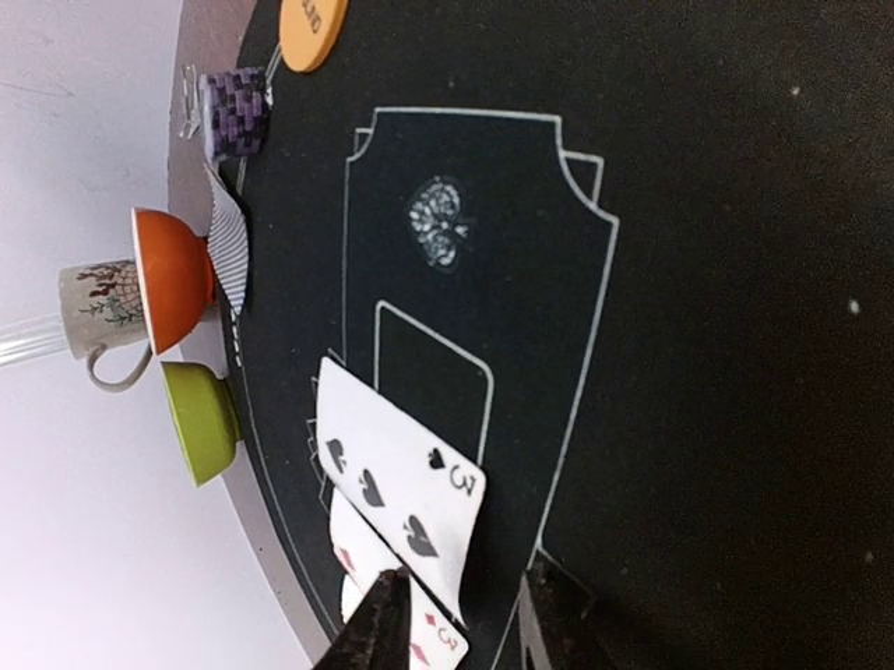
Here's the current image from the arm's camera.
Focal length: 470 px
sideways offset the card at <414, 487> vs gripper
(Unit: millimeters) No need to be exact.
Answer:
14mm left
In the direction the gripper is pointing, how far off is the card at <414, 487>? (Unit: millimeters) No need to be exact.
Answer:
31mm
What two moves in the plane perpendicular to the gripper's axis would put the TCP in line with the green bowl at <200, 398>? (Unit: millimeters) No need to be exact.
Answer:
207mm left / 86mm down
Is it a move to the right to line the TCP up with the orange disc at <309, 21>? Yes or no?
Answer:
No
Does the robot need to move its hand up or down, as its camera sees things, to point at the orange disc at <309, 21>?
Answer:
Up
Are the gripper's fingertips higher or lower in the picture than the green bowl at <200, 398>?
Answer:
Lower
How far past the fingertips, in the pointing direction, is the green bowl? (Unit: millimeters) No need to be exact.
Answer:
215mm
